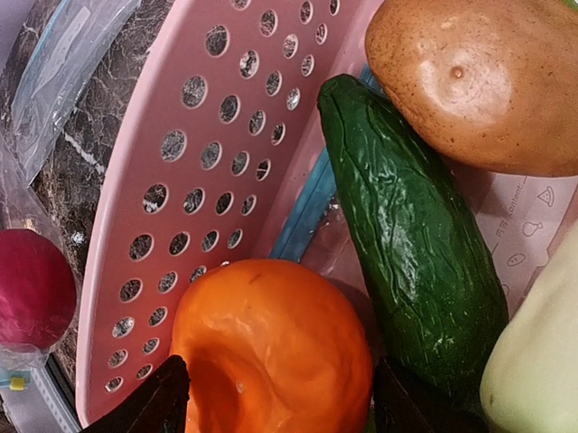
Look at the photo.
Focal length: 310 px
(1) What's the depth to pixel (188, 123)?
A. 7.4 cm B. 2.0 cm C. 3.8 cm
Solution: A
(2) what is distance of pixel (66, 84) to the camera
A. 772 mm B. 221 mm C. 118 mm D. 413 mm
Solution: B
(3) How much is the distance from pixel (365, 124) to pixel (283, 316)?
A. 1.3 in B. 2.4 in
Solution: B
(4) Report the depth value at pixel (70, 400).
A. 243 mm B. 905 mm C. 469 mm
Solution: A
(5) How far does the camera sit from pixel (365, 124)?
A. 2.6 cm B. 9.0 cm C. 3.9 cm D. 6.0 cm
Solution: B
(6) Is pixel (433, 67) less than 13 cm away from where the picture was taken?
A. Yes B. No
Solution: A
